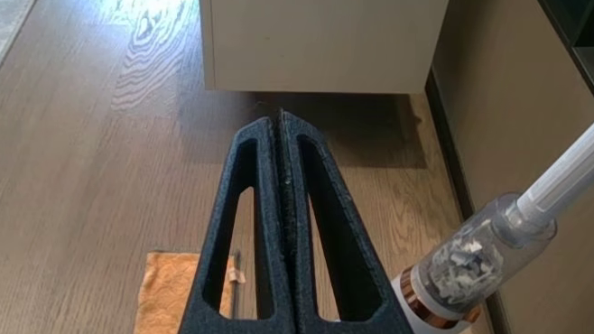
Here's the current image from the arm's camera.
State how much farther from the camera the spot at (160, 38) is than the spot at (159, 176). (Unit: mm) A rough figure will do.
Roughly 284 millimeters.
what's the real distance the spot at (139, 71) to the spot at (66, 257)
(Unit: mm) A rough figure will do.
Roughly 476 millimeters.
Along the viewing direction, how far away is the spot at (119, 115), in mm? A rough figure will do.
Roughly 1095 millimeters.
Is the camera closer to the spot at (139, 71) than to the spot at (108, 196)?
No.
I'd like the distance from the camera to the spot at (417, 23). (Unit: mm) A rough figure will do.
Roughly 933 millimeters.
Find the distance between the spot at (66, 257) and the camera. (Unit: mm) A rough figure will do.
Roughly 864 millimeters.
